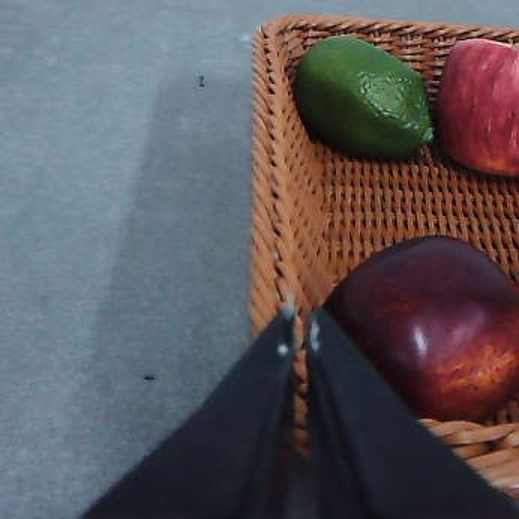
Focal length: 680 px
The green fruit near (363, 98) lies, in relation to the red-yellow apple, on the left side of it in the image.
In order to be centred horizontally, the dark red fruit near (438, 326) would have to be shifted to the left.
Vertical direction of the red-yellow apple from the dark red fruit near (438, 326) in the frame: up
